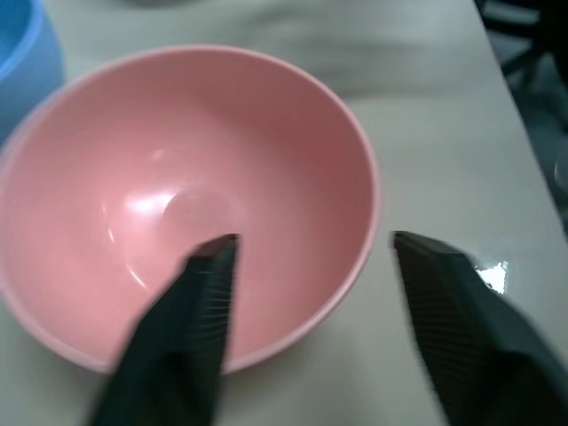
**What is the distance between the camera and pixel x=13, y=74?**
0.159 metres.

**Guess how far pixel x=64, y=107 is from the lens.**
0.146 metres.

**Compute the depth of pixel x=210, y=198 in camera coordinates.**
0.187 metres.

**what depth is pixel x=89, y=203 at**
0.167 metres.

